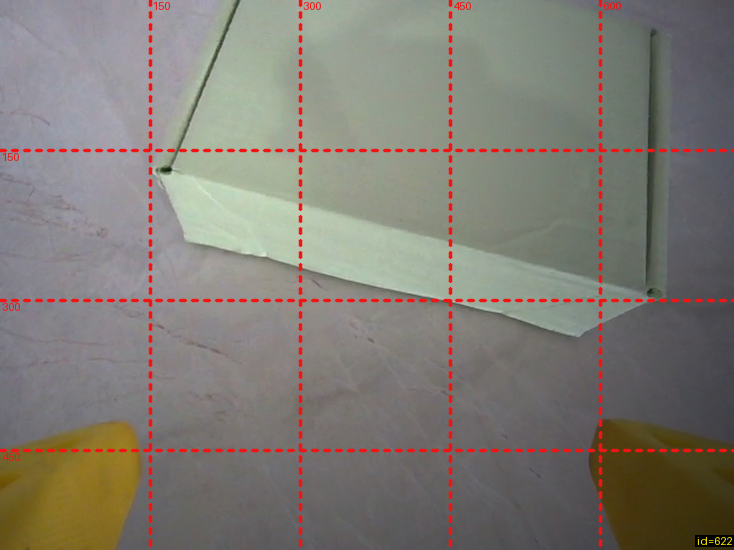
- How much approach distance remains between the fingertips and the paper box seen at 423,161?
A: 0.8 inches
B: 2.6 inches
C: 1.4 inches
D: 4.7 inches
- B
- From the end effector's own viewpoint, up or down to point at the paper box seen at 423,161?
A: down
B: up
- B
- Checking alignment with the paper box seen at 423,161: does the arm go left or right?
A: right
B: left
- A
